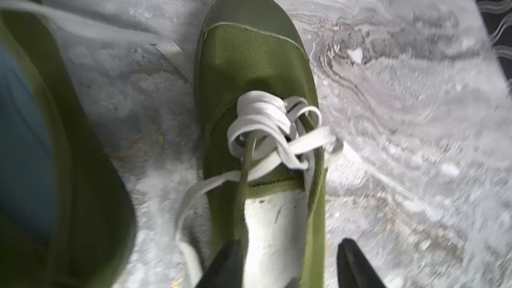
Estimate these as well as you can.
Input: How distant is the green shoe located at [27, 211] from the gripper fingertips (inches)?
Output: around 5.5 inches
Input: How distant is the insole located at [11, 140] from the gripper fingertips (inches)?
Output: around 6.6 inches
